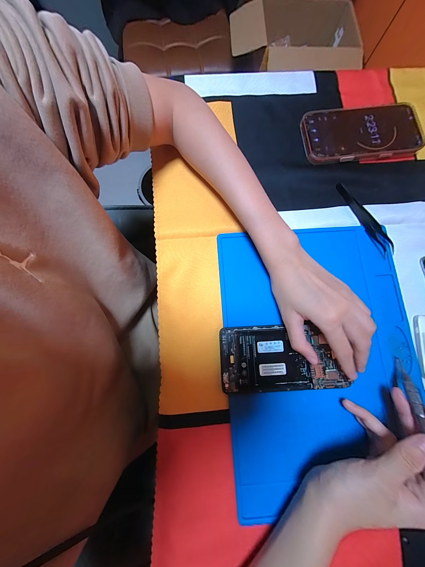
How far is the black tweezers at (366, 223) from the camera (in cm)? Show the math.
Edge pixels: (338, 183), (386, 252)
Physical span parallel to the image plane ≈ 11.4 cm
Span in the image = √((386 - 338)² + (252 - 183)²) = 84 px
Focal length ≈ 190 px
Depth = focal length · physical span / span in the image = 190 · 11.4 / 84 = 25.8 cm
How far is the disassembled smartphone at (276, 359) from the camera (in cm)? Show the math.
Edge pixels: (222, 389), (352, 381)
Physical span parallel to the image plane ≈ 15.2 cm
Span in the image = √((352 - 222)² + (389 - 381)²) = 130 px
Depth = focal length · physical span / span in the image = 190 · 15.2 / 130 = 22.2 cm
